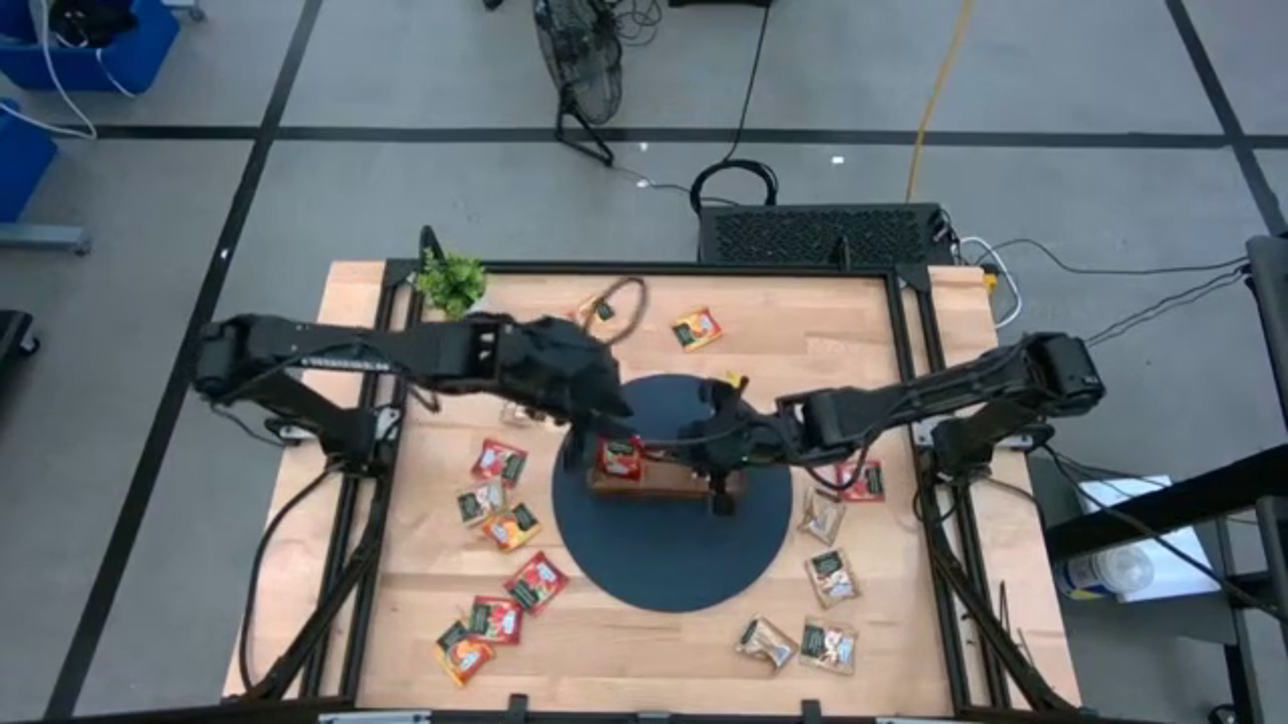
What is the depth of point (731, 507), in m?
0.807
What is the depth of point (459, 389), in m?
0.676
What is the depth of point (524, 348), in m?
0.654
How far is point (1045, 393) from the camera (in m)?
0.647
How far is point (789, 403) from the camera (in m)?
0.731
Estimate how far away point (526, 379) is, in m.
0.678
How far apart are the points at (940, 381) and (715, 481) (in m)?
0.291
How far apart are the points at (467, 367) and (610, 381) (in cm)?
15.4
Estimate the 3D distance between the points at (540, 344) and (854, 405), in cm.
34.4
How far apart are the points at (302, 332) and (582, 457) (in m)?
0.316
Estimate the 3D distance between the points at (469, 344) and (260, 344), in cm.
20.2
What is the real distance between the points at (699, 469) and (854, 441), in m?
0.176
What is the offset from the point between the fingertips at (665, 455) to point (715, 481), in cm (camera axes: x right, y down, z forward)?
6.1, 2.2, -7.2
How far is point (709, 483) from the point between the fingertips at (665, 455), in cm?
9.8
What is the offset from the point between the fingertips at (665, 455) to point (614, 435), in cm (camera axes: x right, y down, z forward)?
-6.5, -3.8, -8.9
